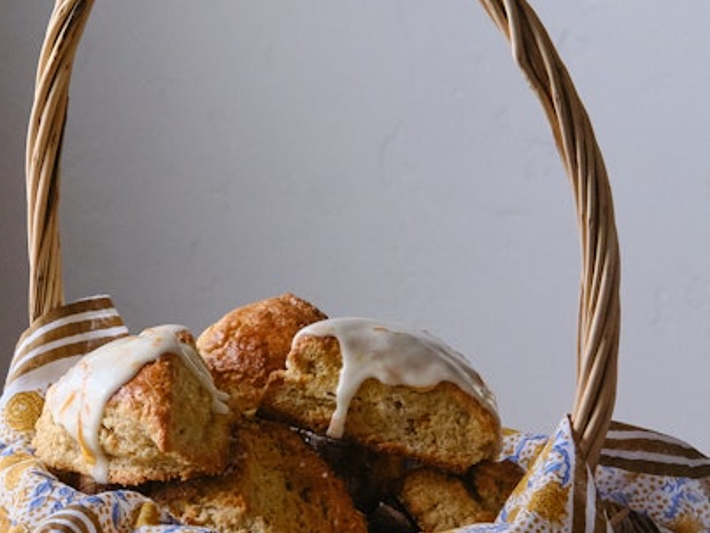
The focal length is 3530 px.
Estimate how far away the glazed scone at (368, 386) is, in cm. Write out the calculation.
Opposite edges: (271, 377), (502, 444)
True size ≈ 11.6 cm
Apparent size = √((502 − 271)² + (444 − 377)²) = 241 px
Depth = focal length × true size / apparent size = 3530 × 11.6 / 241 = 169.9 cm
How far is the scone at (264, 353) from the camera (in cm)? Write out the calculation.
Opposite edges: (306, 300), (230, 404)
True size ≈ 6.5 cm
Apparent size = √((306 − 230)² + (404 − 300)²) = 129 px
Depth = focal length × true size / apparent size = 3530 × 6.5 / 129 = 177.9 cm
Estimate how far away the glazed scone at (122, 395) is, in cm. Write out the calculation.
Opposite edges: (36, 422), (232, 422)
True size ≈ 9.3 cm
Apparent size = 232 − 36 = 196 px
Depth = focal length × true size / apparent size = 3530 × 9.3 / 196 = 167.5 cm
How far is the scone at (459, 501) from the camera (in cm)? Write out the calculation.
Opposite edges: (397, 494), (520, 482)
True size ≈ 6.0 cm
Apparent size = √((520 − 397)² + (494 − 482)²) = 124 px
Depth = focal length × true size / apparent size = 3530 × 6.0 / 124 = 170.8 cm
